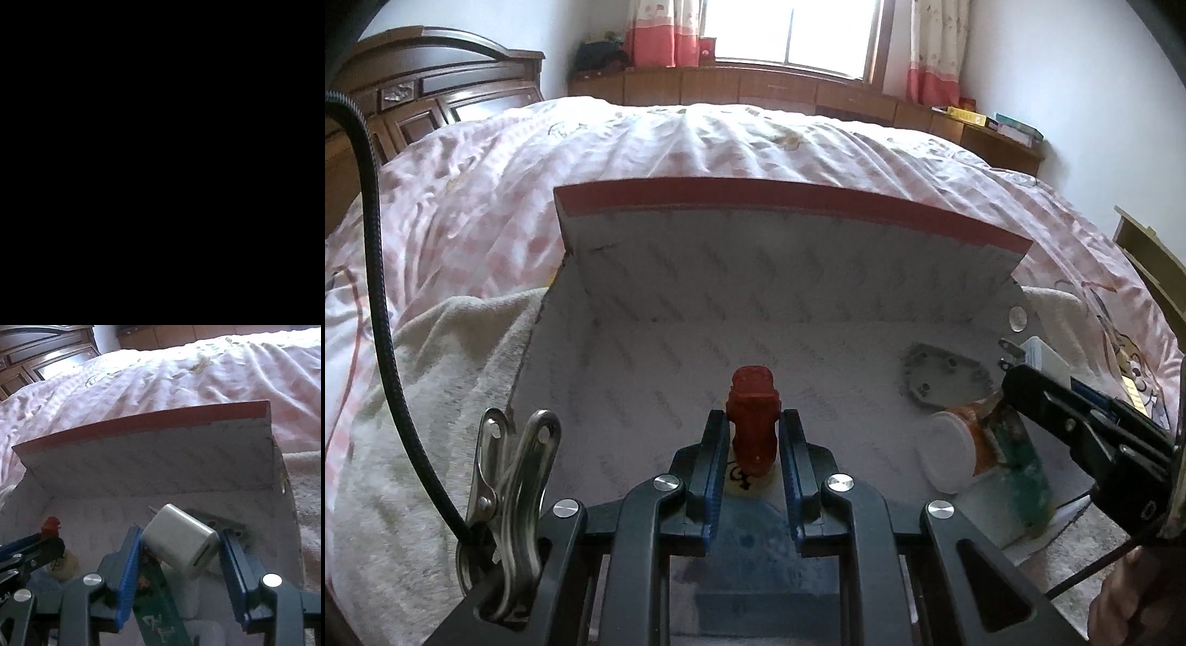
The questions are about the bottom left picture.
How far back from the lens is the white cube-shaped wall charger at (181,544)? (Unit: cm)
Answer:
It's 10.2 cm away.
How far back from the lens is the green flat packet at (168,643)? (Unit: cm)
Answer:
It's 9.9 cm away.
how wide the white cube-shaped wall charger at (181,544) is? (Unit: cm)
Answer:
I'd estimate 3.4 cm.
